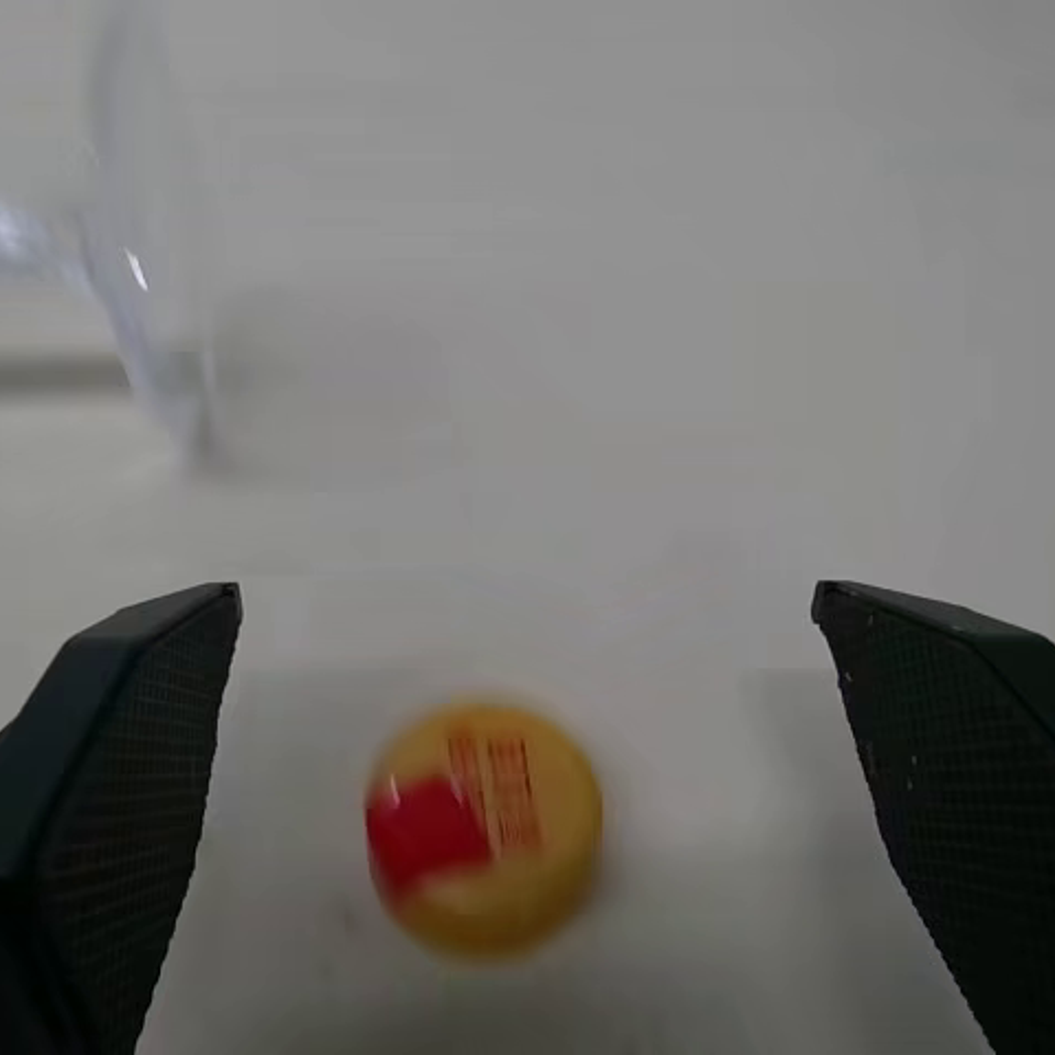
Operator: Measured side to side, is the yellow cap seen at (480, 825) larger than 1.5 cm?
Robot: Yes.
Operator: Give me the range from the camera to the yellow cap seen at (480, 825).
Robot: ~0.104 m.
